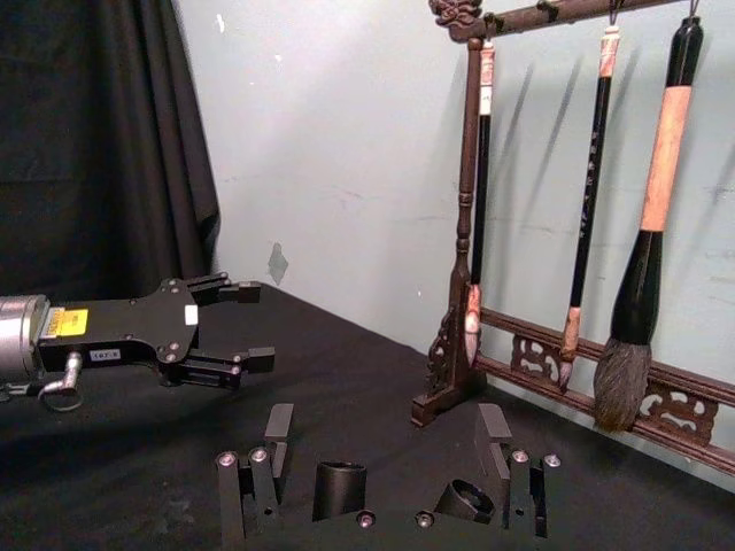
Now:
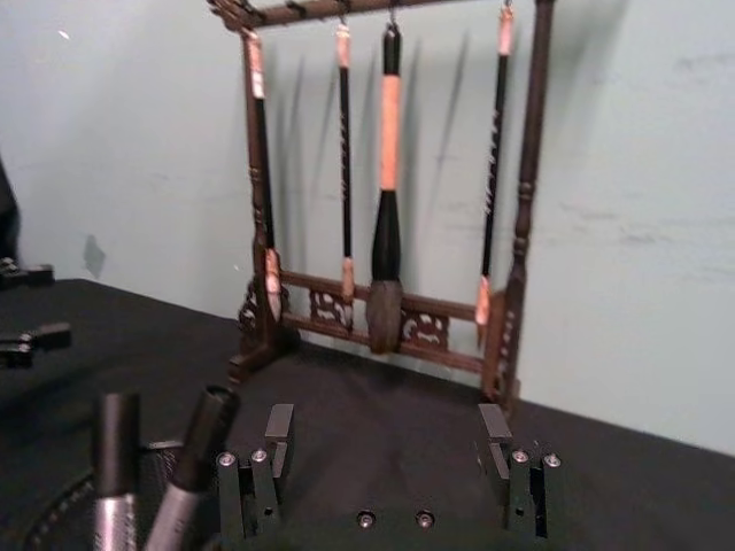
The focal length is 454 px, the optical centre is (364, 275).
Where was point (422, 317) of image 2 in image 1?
[673, 394]
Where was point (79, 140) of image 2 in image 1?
[279, 155]
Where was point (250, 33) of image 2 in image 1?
[484, 43]
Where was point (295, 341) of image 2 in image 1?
[480, 385]
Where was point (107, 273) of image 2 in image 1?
[287, 281]
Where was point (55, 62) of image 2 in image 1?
[267, 84]
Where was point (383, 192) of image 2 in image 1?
[641, 233]
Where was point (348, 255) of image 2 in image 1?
[577, 304]
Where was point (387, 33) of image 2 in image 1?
[681, 31]
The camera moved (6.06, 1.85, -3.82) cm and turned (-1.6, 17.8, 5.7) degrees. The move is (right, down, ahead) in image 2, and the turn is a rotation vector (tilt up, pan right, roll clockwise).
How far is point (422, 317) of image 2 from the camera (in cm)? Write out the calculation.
In image 1: (673, 394)
Lens distortion: small
Without the rotation = (673, 394) rotated by (1.6, -17.8, -5.7) degrees = (505, 345)
Parallax in x = 505 − 422 = 83 px
Pixels from centre = 505 − 364 = 141 px
Depth = (focal length × move right − pixels from centre × move ahead) ÷ parallax = (454 × 6.06 − 141 × (-3.82)) ÷ 83 = (2751.24 − (-538.62)) ÷ 83 = 3289.86 ÷ 83 = 39.6 cm
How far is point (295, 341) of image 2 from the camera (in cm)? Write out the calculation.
In image 1: (480, 385)
Lens distortion: small
Without the rotation = (480, 385) rotated by (1.6, -17.8, -5.7) degrees = (346, 364)
Parallax in x = 346 − 295 = 51 px
Pixels from centre = 346 − 364 = -18 px
Depth = (focal length × move right − pixels from centre × move ahead) ÷ parallax = (454 × 6.06 − (-18) × (-3.82)) ÷ 51 = (2751.24 − 68.76) ÷ 51 = 2682.48 ÷ 51 = 52.6 cm
